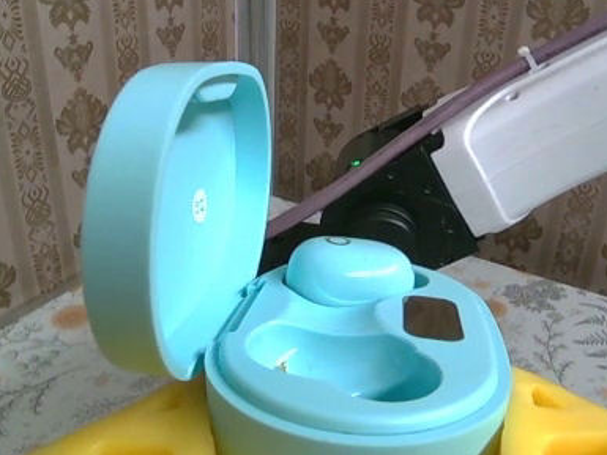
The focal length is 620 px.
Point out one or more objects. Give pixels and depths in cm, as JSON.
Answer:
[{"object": "light blue charging case", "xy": [355, 411], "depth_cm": 7.0}]

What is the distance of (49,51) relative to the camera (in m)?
0.612

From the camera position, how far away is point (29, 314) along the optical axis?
0.637 meters

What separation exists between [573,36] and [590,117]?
0.038m

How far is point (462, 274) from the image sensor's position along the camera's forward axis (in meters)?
0.713

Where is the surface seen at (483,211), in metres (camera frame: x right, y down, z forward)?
(0.080, -0.007, 0.270)

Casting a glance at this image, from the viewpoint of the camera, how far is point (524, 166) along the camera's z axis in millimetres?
264

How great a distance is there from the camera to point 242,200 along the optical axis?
0.389 feet

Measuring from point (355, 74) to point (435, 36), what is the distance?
12.5 centimetres

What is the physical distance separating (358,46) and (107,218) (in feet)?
2.494

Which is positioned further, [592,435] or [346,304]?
[346,304]

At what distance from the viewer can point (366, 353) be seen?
0.291 ft

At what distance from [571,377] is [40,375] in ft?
1.568

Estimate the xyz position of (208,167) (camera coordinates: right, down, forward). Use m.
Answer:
(-0.016, -0.010, 0.106)

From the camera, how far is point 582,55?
24.8cm

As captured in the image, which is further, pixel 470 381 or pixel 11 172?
pixel 11 172

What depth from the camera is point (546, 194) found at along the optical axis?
268 mm

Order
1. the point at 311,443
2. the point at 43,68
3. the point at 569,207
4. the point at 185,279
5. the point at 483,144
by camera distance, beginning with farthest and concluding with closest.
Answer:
the point at 569,207 → the point at 43,68 → the point at 483,144 → the point at 185,279 → the point at 311,443
